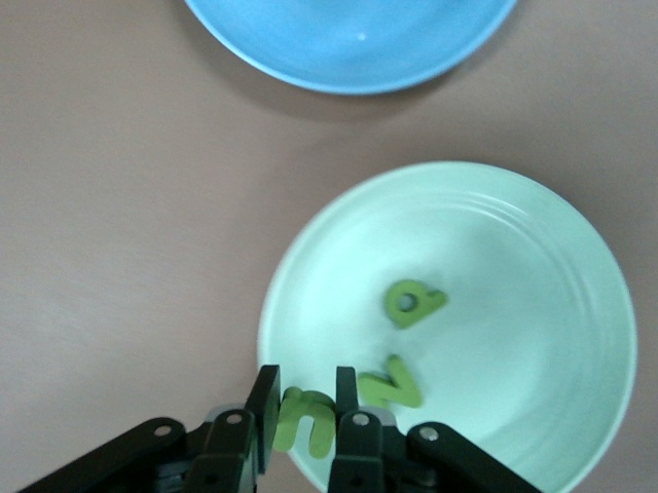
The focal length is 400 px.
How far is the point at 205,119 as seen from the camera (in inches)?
8.91

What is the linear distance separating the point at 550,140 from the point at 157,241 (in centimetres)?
23.6

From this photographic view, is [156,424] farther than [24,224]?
No

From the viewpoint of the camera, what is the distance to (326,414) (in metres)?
0.146

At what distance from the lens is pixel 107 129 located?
0.225m

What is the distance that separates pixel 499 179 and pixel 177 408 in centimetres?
22.2

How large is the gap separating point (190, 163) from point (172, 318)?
90 millimetres

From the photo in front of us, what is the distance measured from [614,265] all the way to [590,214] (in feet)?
0.129

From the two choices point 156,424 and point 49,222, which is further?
point 49,222

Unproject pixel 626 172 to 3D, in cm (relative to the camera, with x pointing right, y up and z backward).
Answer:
(17.5, 4.7, -23.5)

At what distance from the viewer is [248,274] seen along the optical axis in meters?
0.230

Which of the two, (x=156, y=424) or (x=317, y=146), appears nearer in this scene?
(x=156, y=424)

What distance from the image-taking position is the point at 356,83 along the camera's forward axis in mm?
207

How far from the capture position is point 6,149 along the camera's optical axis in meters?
0.223

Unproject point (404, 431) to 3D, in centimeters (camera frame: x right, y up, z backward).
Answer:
(4.2, -10.6, -23.1)

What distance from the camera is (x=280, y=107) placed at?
0.227 meters

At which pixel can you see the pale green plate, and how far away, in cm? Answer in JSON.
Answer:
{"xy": [555, 288], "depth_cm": 22.8}

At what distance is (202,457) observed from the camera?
0.303ft
